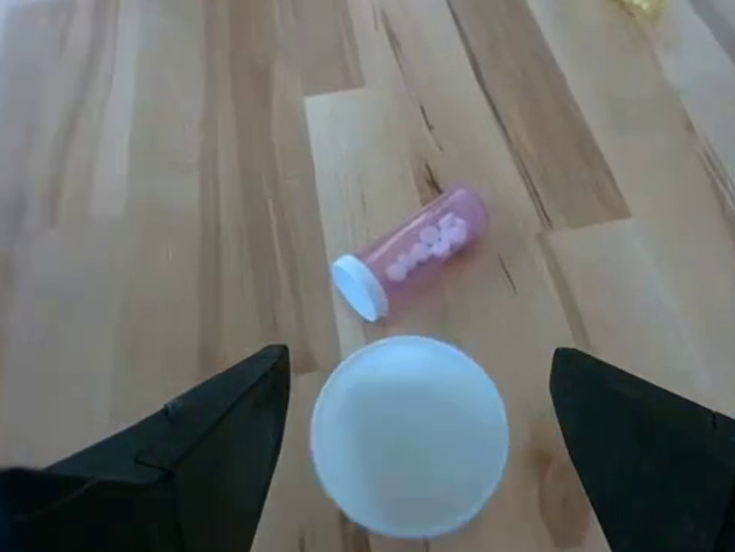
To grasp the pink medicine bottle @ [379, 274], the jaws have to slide left.
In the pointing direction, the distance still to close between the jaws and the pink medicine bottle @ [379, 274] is 83 mm.
